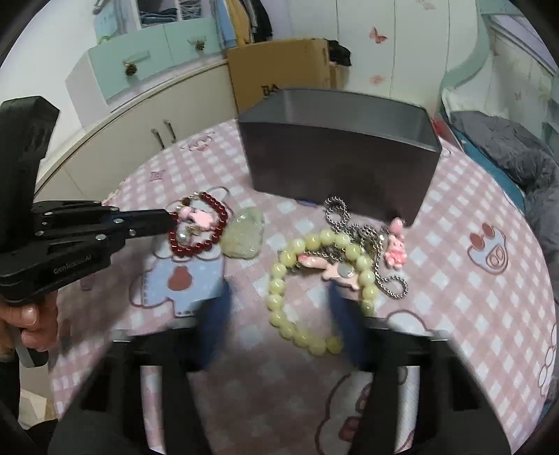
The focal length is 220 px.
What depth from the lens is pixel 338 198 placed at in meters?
0.156

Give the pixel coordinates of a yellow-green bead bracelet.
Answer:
(280, 269)

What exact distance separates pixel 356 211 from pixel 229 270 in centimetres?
10.2

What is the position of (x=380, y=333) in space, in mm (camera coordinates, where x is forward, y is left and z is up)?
(74, -42, -43)

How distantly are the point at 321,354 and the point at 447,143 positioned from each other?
29.6 cm

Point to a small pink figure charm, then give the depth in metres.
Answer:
[394, 245], 0.130 metres

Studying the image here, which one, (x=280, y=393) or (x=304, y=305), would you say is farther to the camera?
(x=304, y=305)

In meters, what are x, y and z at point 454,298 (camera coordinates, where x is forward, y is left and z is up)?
(0.102, -0.117, -0.047)

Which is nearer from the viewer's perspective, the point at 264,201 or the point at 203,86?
the point at 264,201

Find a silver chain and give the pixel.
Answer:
(335, 210)

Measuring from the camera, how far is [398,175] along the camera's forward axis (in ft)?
0.386

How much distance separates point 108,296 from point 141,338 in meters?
0.111

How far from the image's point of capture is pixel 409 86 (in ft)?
3.537

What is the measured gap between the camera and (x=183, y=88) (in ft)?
2.238

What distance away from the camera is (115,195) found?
0.231 metres

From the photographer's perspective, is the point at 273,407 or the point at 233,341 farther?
the point at 233,341

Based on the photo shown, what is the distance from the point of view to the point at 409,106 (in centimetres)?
14.7

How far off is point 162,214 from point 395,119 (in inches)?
8.75

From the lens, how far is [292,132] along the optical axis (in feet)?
0.427

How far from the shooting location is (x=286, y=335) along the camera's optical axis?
10.9 centimetres
